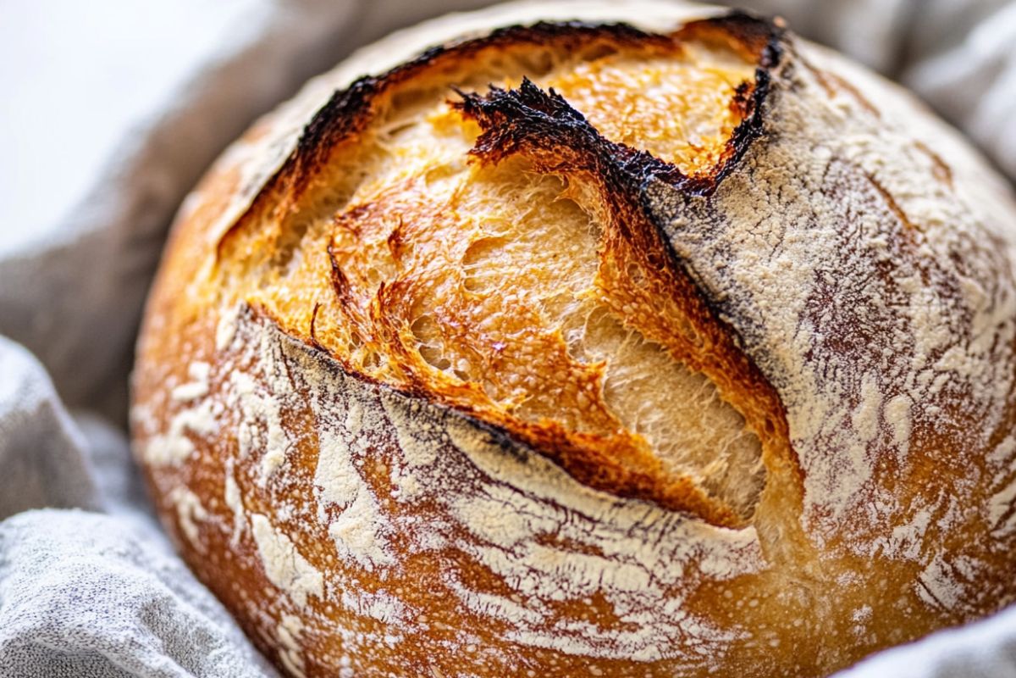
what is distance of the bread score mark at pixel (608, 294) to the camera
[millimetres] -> 314
